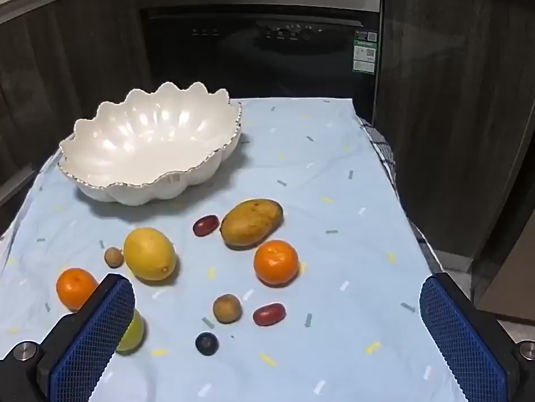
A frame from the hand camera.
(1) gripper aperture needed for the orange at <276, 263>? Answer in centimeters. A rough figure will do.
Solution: ~4 centimeters.
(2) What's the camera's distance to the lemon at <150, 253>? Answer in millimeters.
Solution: ~326 millimeters.
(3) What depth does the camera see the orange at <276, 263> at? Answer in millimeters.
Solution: ~328 millimeters.
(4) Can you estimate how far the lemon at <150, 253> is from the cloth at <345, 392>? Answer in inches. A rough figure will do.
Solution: ~9 inches.
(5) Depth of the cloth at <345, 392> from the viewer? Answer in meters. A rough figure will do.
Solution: ~0.24 meters.
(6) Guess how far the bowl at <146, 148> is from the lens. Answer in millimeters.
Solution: ~550 millimeters.
